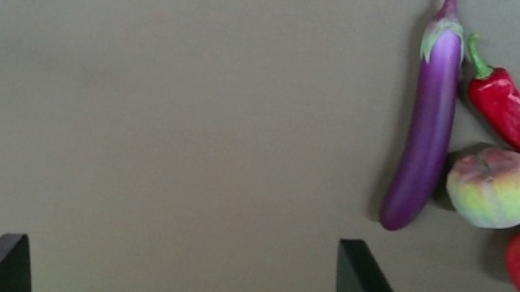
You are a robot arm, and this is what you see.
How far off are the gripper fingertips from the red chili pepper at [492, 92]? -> Something like 43.4 cm.
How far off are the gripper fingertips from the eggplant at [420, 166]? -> Something like 40.9 cm.
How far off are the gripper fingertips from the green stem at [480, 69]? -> Something like 43.3 cm.
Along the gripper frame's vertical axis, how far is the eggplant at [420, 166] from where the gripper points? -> The gripper should go 6.1 cm down.
